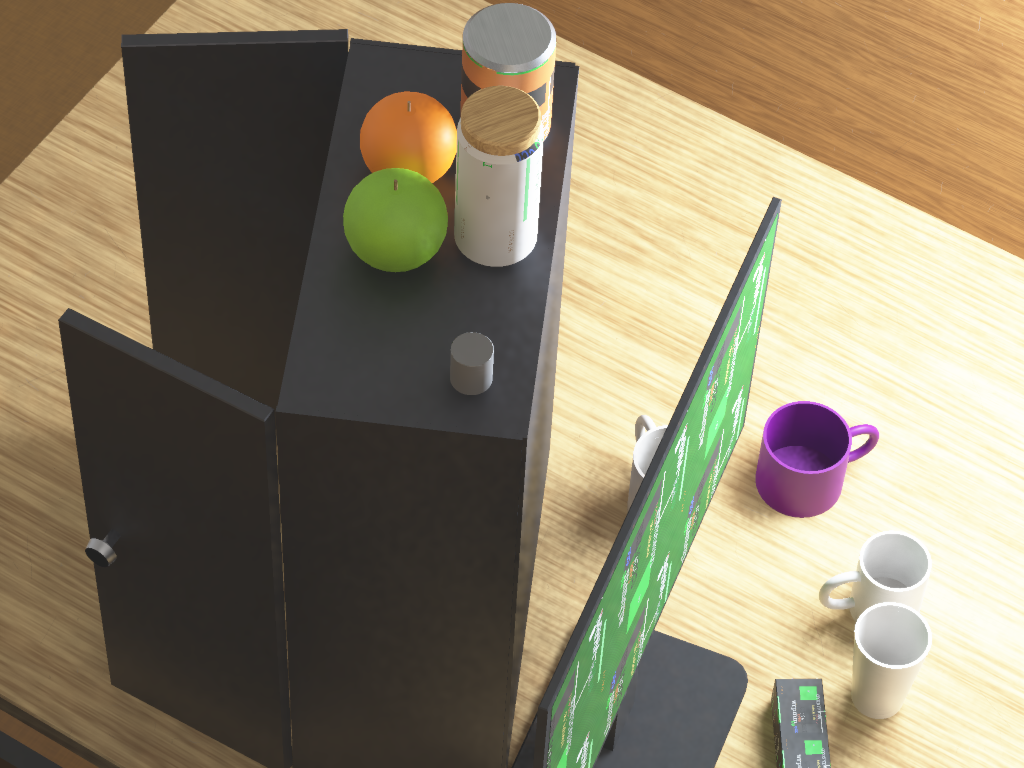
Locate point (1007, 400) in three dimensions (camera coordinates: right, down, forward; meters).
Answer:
(0.495, 0.016, 3.016)

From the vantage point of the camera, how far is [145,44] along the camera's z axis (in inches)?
98.66

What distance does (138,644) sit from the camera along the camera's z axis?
269.2cm

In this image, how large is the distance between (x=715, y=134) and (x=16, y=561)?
0.883m

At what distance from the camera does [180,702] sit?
107.73 inches

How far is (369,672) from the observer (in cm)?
258.8

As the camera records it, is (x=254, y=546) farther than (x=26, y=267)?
No

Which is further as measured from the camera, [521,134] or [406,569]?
[406,569]

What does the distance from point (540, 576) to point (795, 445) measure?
0.970 ft

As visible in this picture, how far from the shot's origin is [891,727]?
2791mm

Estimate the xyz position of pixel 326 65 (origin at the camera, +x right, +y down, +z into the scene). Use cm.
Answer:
(-15.6, -26.8, 253.9)

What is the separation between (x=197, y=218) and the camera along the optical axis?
2.692 m

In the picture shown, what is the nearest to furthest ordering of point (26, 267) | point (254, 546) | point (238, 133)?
point (254, 546)
point (238, 133)
point (26, 267)

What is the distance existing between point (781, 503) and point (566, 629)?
0.250 metres

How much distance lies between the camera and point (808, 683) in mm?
2770

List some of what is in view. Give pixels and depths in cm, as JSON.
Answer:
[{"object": "mug", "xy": [883, 574], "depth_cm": 287.9}, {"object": "jar", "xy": [498, 176], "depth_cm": 228.4}]

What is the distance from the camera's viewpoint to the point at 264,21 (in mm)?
3283

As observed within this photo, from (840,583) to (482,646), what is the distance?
429mm
